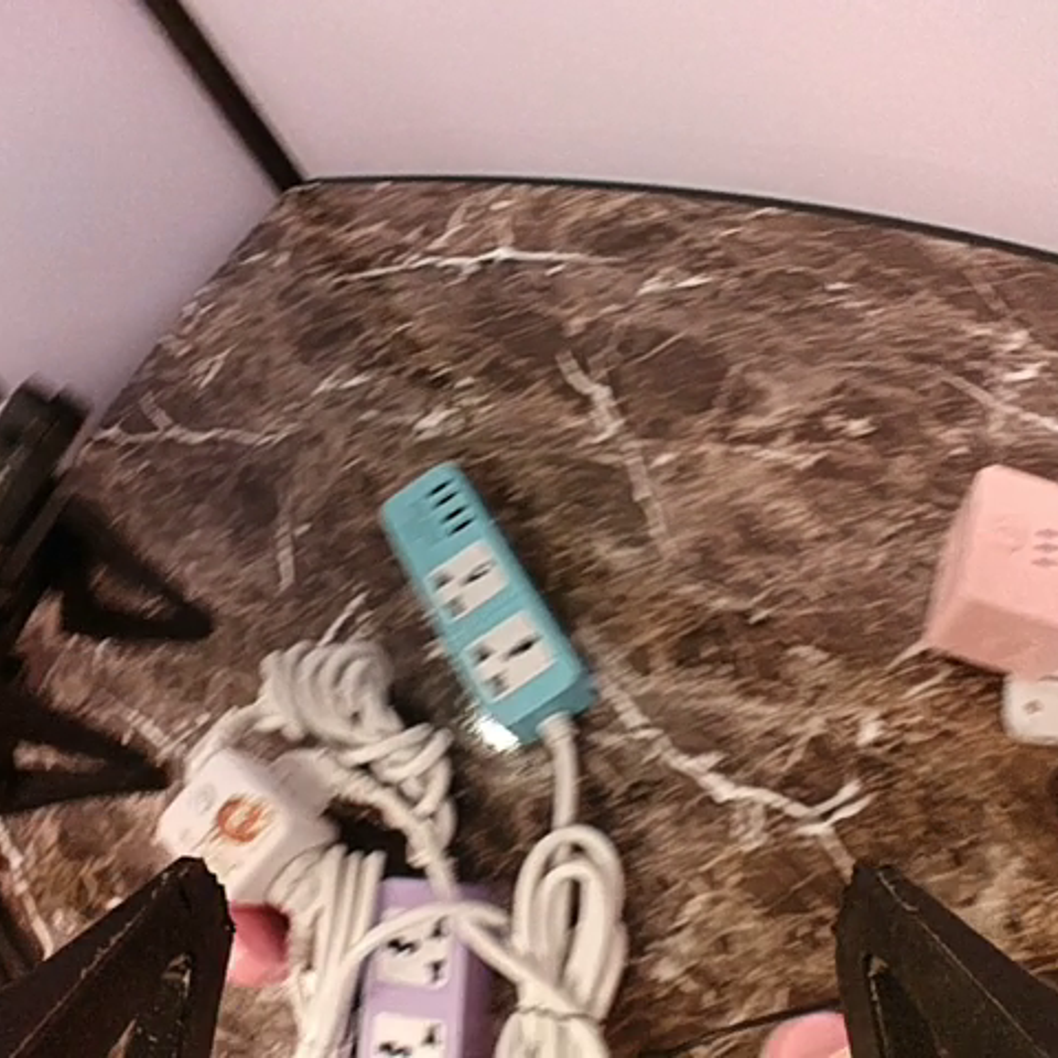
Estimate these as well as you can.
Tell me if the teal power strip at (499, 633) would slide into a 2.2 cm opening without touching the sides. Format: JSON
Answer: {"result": false}
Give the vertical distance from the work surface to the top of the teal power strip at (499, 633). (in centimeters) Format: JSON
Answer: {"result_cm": 3.1}
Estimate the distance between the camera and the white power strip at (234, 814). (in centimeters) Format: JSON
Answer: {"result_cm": 30.5}
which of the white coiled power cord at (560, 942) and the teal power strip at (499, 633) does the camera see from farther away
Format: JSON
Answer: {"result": "teal power strip"}
